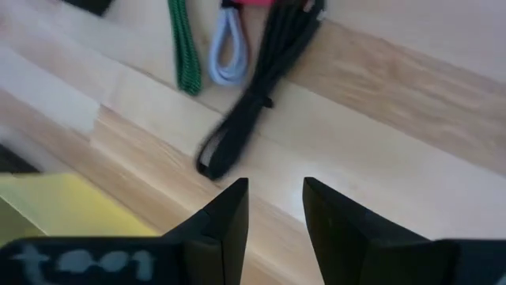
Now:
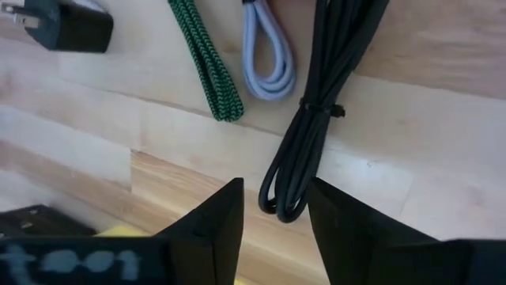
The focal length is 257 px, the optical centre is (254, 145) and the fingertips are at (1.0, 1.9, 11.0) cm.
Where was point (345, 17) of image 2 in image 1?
[283, 34]
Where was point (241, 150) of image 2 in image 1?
[191, 121]
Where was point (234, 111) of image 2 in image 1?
[194, 86]
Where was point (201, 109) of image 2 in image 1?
[169, 83]
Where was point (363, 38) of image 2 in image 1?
[294, 52]
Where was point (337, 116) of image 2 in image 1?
[267, 107]
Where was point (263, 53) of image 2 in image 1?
[227, 49]
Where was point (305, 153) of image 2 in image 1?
[236, 130]
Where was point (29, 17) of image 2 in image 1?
out of view
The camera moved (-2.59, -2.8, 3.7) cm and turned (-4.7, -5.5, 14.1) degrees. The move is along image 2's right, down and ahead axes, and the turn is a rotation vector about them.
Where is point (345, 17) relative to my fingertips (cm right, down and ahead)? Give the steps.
In image 1: (283, 34)
Lens distortion: small
Corrected for the turn = (283, 34) rotated by (4.7, 5.5, -14.1) degrees = (278, 0)
Shift in x = 278 - 345 = -67 px
Pixels from centre = 278 - 254 = 24 px
Depth = (focal length · move right - pixels from centre · move ahead) / shift = (257 · (-2.59) - 24 · 3.7) / (-67) = (-665.63 - 88.8) / (-67) = -754.43 / (-67) = 11.3 cm
Right of the camera = (x - centre x) · depth / focal length = (345 - 254) · 11.3 / 257 = 4.0 cm
Down from the camera = (y - centre y) · depth / focal length = (17 - 145) · 11.3 / 257 = -5.6 cm
From the fingertips = (right, down, depth) - fingertips = (4.0, -5.6, 11.3) - (1.0, 1.9, 11.0) = (3.0, -7.5, 0.3) cm
Between the fingers? no
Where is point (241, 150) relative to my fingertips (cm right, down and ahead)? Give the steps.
In image 1: (191, 121)
Lens distortion: small
Corrected for the turn = (191, 121) rotated by (4.7, 5.5, -14.1) degrees = (210, 113)
Shift in y = 113 - 150 = -37 px
Pixels from centre = 113 - 145 = -32 px
Depth = (focal length · move down - pixels from centre · move ahead) / shift = (257 · (-2.8) - (-32) · 3.7) / (-37) = (-719.6 - (-118.4)) / (-37) = -601.2 / (-37) = 16.2 cm
Right of the camera = (x - centre x) · depth / focal length = (241 - 254) · 16.2 / 257 = -0.8 cm
Down from the camera = (y - centre y) · depth / focal length = (150 - 145) · 16.2 / 257 = 0.3 cm
From the fingertips = (right, down, depth) - fingertips = (-0.8, 0.3, 16.2) - (1.0, 1.9, 11.0) = (-1.8, -1.6, 5.2) cm
Between the fingers? no
